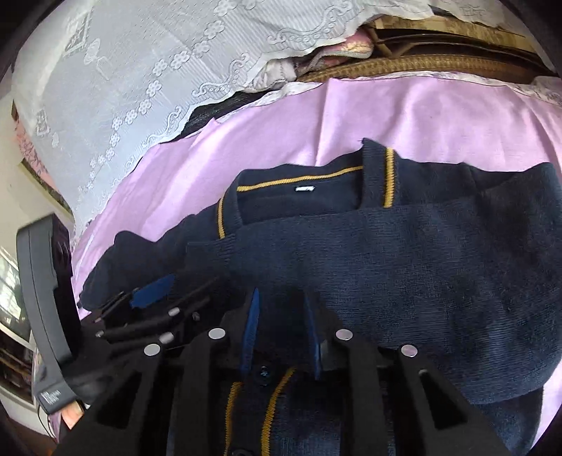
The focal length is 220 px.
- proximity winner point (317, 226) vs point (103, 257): point (317, 226)
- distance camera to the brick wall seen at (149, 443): no brick wall in this image
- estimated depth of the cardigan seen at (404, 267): 0.105 m
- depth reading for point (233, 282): 0.147 m
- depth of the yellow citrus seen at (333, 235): not in view
